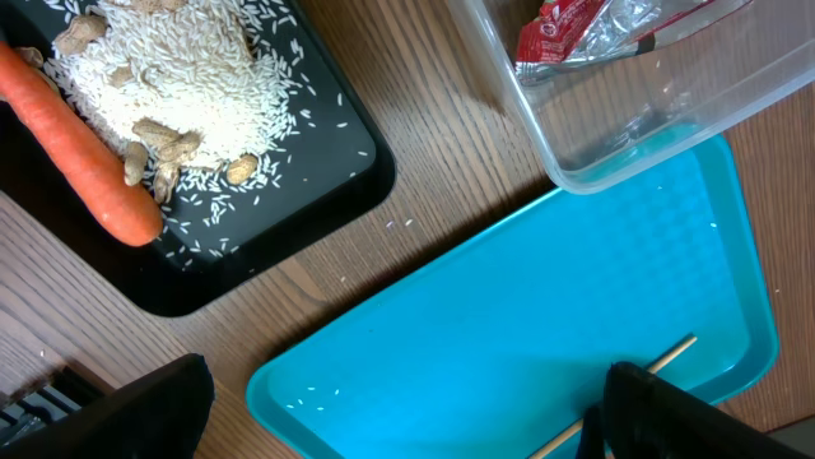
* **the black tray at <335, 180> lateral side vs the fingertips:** Left
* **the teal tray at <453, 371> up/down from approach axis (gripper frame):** Down by 20.0 cm
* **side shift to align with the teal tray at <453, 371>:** Right by 4.0 cm
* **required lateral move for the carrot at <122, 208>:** Left
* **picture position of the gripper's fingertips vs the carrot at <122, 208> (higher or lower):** Lower
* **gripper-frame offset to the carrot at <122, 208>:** Left by 16.7 cm, then down by 2.2 cm, then forward by 15.0 cm
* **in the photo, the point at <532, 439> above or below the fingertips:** Below
